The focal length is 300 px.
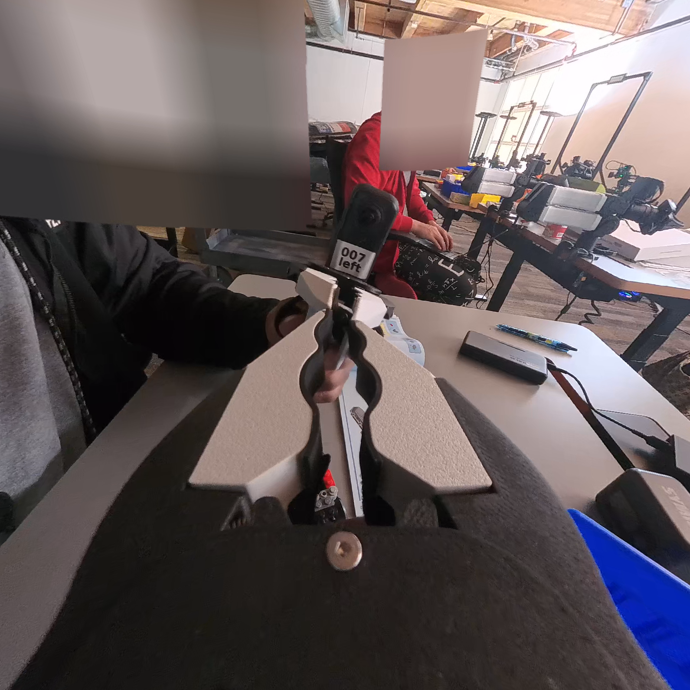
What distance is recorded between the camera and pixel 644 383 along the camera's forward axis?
0.51 metres

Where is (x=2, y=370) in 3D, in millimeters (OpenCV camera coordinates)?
(-270, 20, 235)

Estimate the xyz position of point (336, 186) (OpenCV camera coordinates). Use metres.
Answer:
(-0.035, -0.664, 1.251)

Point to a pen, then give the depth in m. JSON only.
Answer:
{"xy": [536, 336], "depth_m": 0.566}

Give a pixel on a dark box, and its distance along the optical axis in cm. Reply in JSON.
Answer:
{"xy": [659, 510], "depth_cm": 25.2}

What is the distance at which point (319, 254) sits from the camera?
2287 mm

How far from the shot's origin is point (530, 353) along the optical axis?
49.2cm

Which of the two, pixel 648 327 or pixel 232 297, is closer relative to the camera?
pixel 232 297

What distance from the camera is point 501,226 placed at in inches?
63.17

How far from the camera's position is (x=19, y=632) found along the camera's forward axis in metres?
0.19

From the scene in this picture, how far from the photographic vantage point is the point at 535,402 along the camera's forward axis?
1.404ft

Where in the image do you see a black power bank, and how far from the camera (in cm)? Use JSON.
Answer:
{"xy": [505, 359], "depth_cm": 46.8}

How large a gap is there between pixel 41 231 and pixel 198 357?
0.608 ft

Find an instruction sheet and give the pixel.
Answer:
(406,346)

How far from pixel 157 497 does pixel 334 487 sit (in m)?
0.21

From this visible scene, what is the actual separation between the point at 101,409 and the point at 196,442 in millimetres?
372

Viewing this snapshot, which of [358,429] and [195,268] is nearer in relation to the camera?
[358,429]

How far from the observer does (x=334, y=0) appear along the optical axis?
4.26 meters

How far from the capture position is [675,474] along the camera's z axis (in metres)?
0.34

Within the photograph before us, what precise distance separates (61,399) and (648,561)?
483 millimetres

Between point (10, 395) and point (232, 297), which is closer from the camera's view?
point (10, 395)
